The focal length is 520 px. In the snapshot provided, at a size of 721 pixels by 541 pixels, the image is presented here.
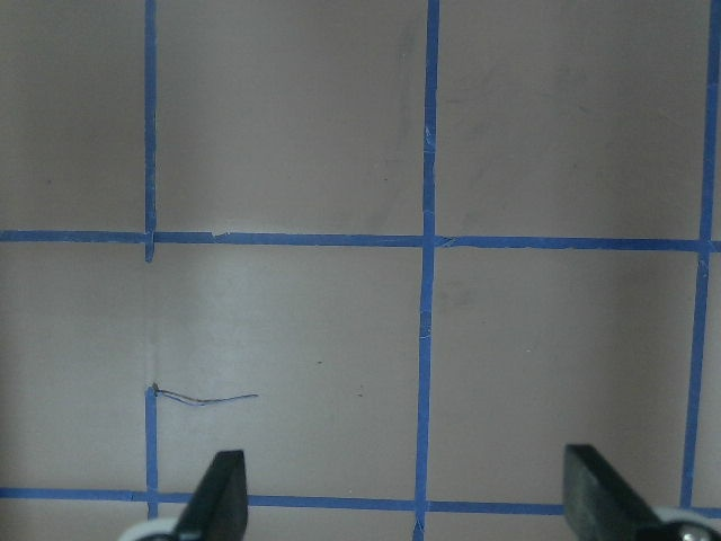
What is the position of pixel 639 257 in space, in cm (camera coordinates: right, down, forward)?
(24.1, -1.1, 45.6)

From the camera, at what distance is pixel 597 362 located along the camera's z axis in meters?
0.46

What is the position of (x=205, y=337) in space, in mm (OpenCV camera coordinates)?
(-142, 60, 472)

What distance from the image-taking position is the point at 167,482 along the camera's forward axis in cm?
48.3

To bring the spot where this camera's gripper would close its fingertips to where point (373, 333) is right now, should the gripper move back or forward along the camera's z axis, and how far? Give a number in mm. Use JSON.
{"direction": "forward", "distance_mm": 308}

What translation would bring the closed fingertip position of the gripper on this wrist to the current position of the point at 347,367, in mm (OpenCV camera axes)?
(-26, 30, 311)

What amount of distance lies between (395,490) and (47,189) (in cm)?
41.4

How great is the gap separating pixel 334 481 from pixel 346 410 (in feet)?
0.22

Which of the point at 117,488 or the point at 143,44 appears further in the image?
the point at 117,488

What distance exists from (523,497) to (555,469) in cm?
3.9

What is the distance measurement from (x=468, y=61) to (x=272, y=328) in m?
0.29

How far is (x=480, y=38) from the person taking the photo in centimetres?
44.7

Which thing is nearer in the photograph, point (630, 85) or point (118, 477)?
point (630, 85)

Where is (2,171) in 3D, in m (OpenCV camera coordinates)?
(-0.323, -0.088, 0.467)

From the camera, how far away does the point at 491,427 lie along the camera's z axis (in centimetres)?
47.1

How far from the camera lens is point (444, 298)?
0.46m

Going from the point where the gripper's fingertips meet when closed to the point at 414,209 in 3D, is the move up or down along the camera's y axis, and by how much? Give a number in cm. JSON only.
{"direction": "up", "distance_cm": 11.1}

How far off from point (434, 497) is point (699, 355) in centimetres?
26.7

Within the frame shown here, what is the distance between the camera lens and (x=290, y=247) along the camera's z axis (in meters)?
0.46

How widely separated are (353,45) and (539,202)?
0.688 feet

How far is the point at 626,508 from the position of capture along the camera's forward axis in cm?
11.2

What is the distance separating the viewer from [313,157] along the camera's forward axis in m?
0.46

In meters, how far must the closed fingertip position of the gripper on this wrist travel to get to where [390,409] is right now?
0.32

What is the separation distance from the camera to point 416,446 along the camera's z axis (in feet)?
1.55

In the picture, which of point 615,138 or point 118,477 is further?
point 118,477
